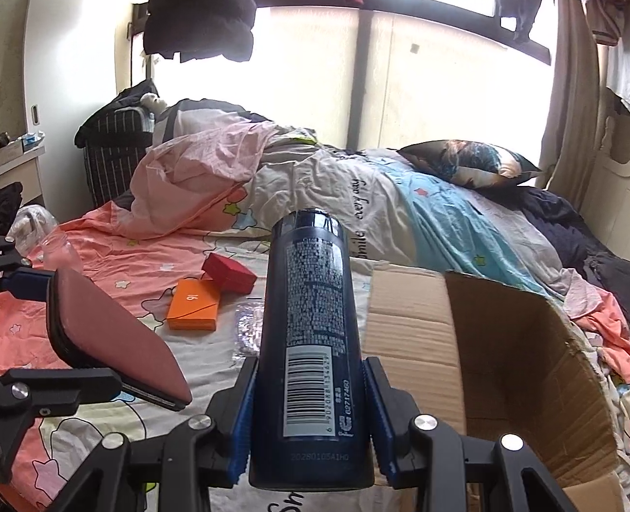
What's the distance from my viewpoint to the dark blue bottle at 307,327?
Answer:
10.5 centimeters.
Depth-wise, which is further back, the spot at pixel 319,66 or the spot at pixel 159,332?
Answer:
The spot at pixel 319,66.
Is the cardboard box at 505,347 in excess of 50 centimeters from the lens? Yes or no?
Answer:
No.
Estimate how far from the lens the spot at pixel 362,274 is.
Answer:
57.6 centimeters.
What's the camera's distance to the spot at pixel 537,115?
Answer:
104.7 centimeters.
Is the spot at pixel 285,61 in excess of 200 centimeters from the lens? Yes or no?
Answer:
No.
